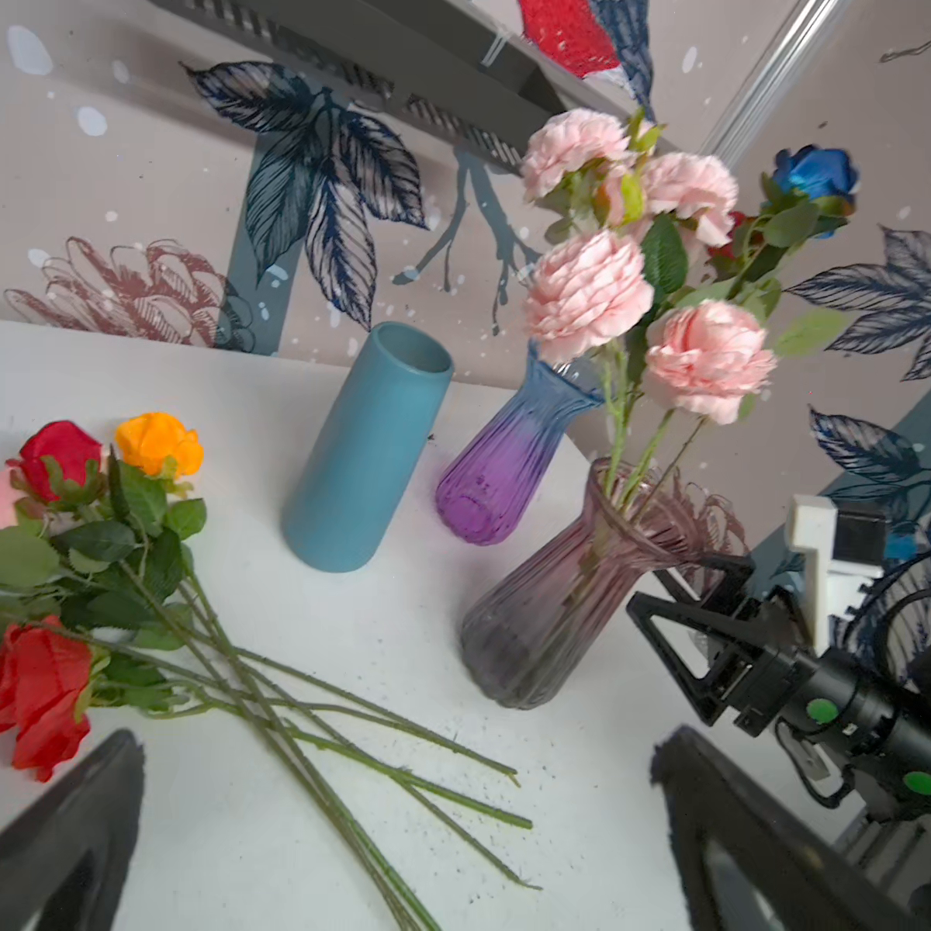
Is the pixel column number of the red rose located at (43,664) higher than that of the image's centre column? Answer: No
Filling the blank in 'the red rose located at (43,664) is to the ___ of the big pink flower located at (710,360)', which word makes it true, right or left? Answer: Left
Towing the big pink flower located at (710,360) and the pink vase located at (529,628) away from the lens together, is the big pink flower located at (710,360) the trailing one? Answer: Yes
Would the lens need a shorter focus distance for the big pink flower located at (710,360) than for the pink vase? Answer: Yes
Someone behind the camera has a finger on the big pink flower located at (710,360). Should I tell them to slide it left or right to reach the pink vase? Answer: Left
